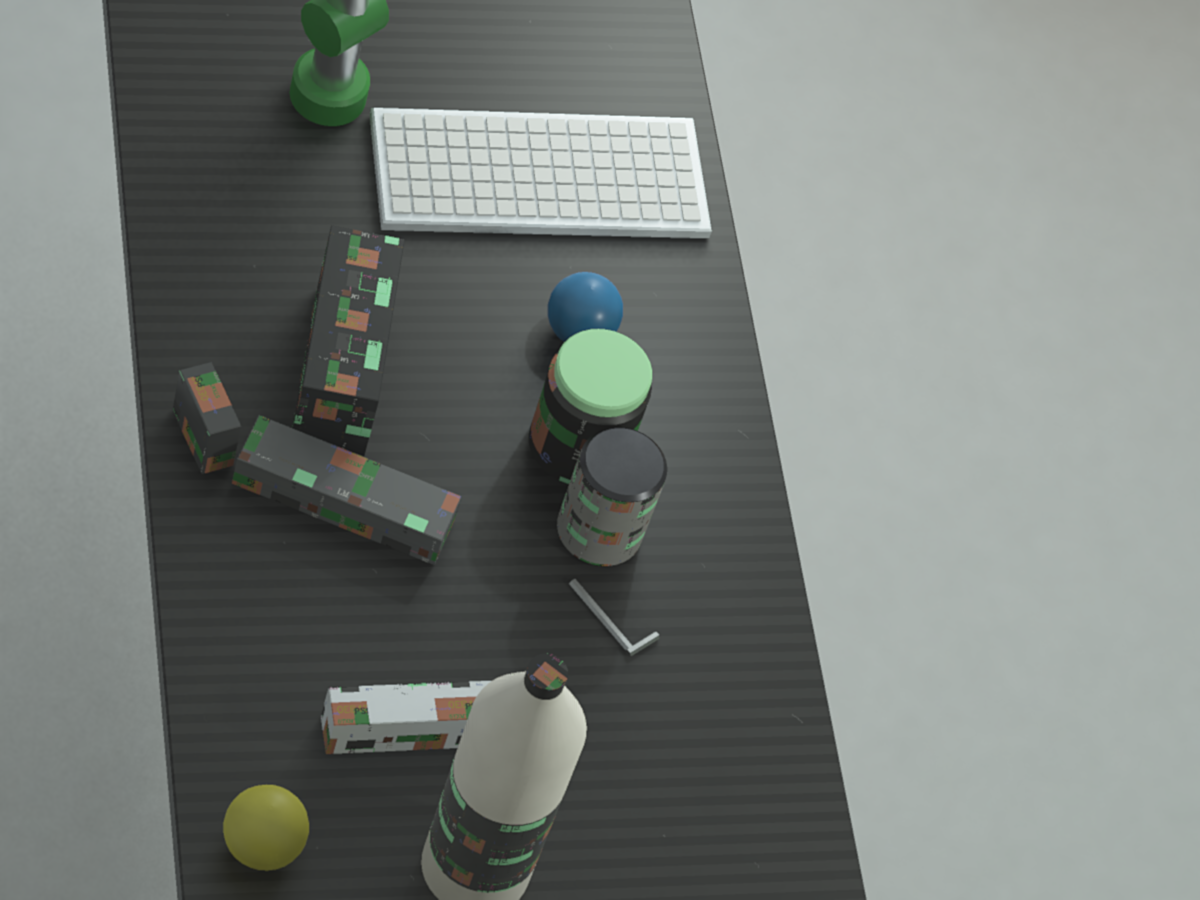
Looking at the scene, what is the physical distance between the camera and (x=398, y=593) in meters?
3.00

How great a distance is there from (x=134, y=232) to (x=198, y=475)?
0.839 ft

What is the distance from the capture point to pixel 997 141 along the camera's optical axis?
4.46 metres

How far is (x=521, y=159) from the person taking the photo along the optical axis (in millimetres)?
3262

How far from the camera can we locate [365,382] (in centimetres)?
299.8

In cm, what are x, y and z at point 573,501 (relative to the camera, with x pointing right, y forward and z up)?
(-2.2, 301.1, -4.3)

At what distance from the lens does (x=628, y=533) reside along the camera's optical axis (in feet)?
9.89

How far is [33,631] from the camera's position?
3.82 metres

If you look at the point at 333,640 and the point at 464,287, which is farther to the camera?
the point at 464,287

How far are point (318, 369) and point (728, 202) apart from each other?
49.4 centimetres

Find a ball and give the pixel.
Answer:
(266, 827)

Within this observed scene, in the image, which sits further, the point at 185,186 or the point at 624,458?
the point at 185,186

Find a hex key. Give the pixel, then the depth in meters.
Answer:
(610, 625), 3.019 meters

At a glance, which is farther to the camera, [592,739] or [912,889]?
[912,889]

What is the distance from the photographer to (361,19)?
3164 mm

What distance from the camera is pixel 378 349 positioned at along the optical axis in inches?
118.87

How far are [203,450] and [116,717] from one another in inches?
33.11

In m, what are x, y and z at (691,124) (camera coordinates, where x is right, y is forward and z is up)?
(0.084, 3.329, 0.300)

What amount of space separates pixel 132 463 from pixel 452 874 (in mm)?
1251
